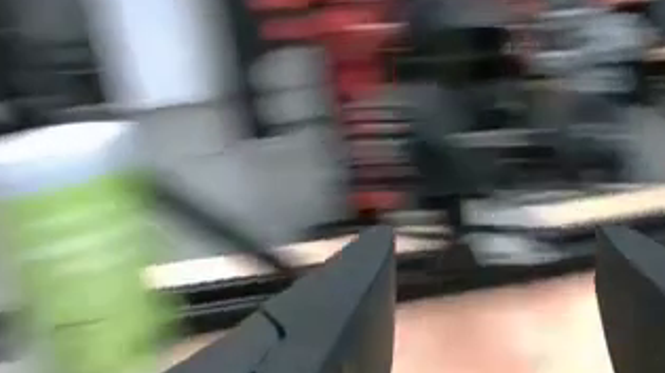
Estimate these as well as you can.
At what distance from the camera does the surface at (634, 331) appear, in inches? Roughly is fine. Tell me briefly.
Answer: I'd estimate 3 inches.
Depth to the surface at (288, 188), please. I need it in inches. Roughly is fine. Tell me briefly.
Answer: Approximately 155 inches.
Tell me: the surface at (1, 226) or the surface at (486, 237), which is nearer the camera? Tell me briefly.
Answer: The surface at (1, 226) is closer to the camera.
What's the depth to the surface at (366, 334), in inches? Roughly is fine. Tell me briefly.
Answer: Depth: 3 inches.
i need the depth for the surface at (43, 306)
I need it in inches. Roughly is fine. Tell me briefly.
Answer: Close to 22 inches.
How far do you reckon the surface at (1, 226) is from the surface at (288, 188), in inches? Roughly is fine. Tell me briefly.
Answer: My estimate is 134 inches.
distance from camera to the surface at (429, 17), in inches? Roughly is fine. Tell me briefly.
Answer: About 19 inches.
